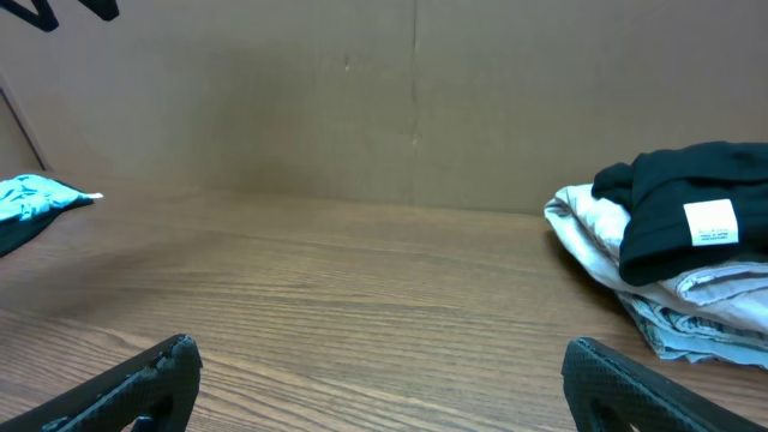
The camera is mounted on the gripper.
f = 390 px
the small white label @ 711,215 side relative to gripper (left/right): Right
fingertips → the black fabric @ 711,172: 15.0 inches
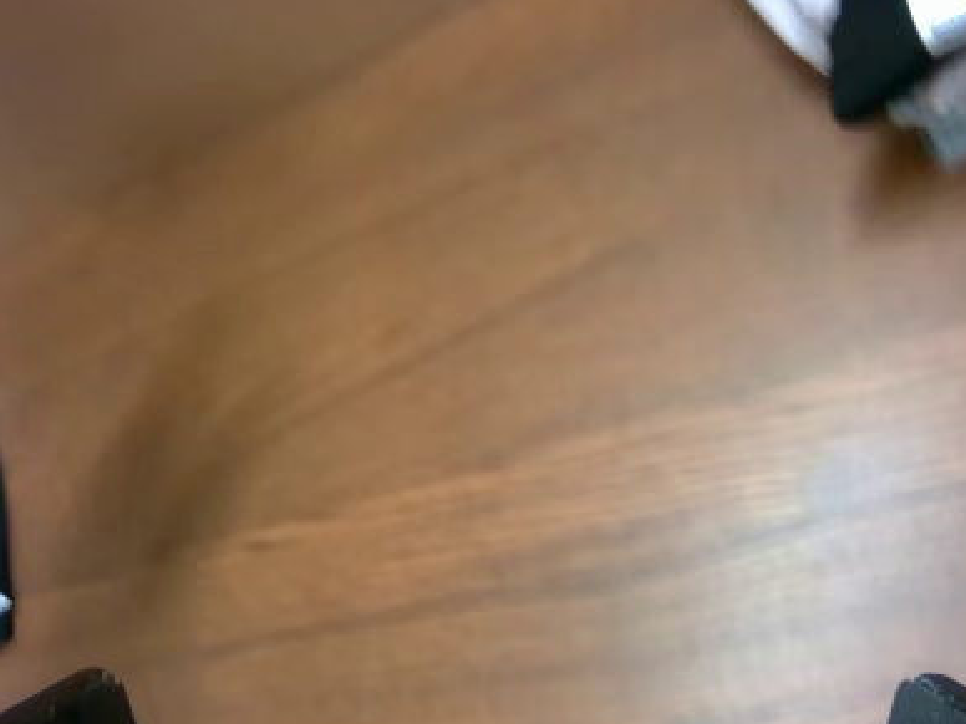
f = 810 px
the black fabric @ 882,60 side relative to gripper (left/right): Right
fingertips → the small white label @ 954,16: 13.5 inches
